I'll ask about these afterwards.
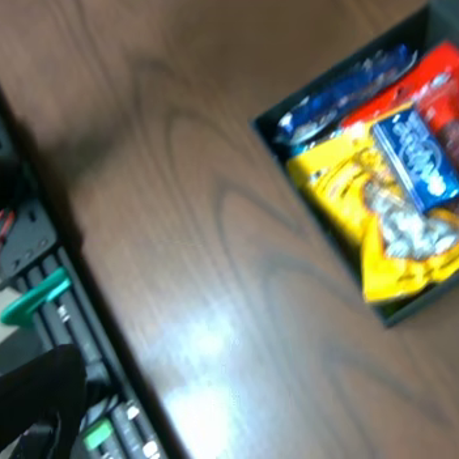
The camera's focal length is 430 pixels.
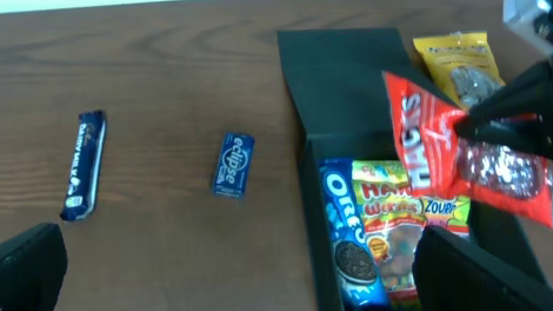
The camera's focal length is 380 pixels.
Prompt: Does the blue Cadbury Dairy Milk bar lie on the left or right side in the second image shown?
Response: left

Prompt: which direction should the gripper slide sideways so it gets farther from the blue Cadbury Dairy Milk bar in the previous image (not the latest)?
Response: left

